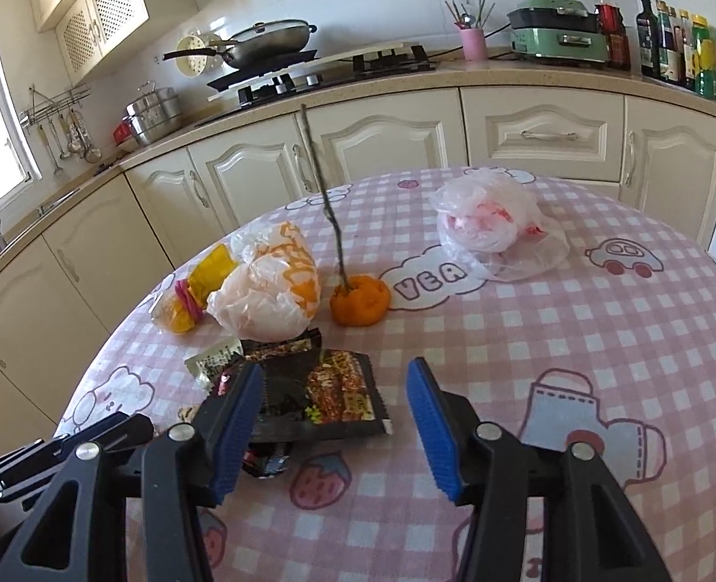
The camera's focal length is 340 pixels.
[request] How do pixel column 545, row 60 and pixel column 576, row 262 compare, which is closer to the camera? Tell me briefly.
[reply] Pixel column 576, row 262 is closer.
[request] Give me the depth of pixel column 309, row 192. In mm, please. Tell me briefly.
[reply] 889 mm or so.
[request] How far off is pixel column 536, row 298 from whoever took this picture (mm)? Tell me briefly.
[reply] Looks like 188 mm.
[request] Please estimate how far pixel column 545, row 60 lies from pixel column 512, row 107. In mm, please. Tell me briefly.
[reply] I'd say 227 mm.
[request] In the actual world, pixel column 576, row 262 is how far from pixel column 310, row 437 (mm)? Tell me briefly.
[reply] Straight line: 205 mm.
[request] How much extra depth does pixel column 82, row 173 have over pixel column 310, row 437 (mm)? Tell me briefly.
[reply] Estimated 1066 mm.
[request] Please verify whether the lens is less than 900 mm from pixel column 512, row 107. (yes/no)
[reply] Yes.
[request] Determine the distance from pixel column 536, row 298 to pixel column 309, row 192. In mm, please. Tell me briefly.
[reply] Estimated: 791 mm.
